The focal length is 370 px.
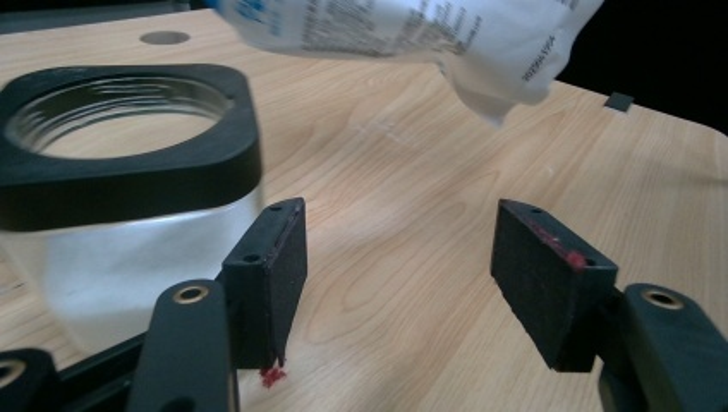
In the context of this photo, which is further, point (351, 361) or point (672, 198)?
point (672, 198)

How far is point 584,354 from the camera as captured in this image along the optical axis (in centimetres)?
6.4

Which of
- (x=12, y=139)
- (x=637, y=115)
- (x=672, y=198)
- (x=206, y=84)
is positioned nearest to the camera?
(x=12, y=139)

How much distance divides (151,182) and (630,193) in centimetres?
28.2

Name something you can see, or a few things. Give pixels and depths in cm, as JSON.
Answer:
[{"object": "pouch", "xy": [412, 33], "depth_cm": 14.6}, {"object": "jar", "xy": [129, 162], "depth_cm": 9.2}]

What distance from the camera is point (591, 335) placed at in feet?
0.205

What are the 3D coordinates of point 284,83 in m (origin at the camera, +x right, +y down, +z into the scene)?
(-0.073, -0.113, 0.340)

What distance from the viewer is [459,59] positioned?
164 mm

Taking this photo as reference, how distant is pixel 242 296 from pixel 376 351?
0.091 metres

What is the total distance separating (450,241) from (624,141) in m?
0.217

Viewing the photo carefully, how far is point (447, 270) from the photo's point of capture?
0.183 meters

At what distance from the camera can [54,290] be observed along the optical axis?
112 mm

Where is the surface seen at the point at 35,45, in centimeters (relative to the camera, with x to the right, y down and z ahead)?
(-31.3, -15.3, 35.3)

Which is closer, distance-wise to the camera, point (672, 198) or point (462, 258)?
point (462, 258)

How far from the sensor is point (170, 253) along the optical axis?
11.3 cm

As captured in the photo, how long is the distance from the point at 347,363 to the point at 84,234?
0.316 feet

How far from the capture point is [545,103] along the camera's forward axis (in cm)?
35.4

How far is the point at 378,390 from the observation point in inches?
5.32
